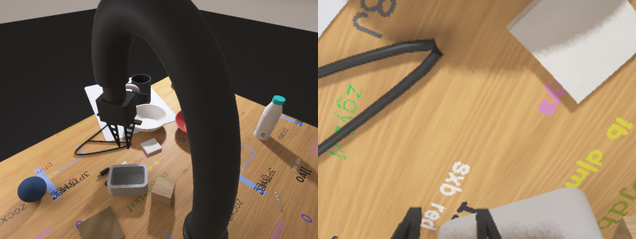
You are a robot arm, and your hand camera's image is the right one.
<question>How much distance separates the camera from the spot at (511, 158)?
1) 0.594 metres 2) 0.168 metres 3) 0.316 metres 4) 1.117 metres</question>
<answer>2</answer>
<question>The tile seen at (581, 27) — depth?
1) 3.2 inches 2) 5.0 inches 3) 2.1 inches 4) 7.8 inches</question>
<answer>2</answer>
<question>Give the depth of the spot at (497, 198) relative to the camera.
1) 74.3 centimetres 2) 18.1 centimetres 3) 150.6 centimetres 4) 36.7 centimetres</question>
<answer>2</answer>
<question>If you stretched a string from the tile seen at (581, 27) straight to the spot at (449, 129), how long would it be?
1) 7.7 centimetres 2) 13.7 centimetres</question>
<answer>1</answer>
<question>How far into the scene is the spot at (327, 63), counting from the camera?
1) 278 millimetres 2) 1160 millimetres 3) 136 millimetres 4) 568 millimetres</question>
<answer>3</answer>
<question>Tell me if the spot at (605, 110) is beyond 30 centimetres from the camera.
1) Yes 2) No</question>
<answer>2</answer>
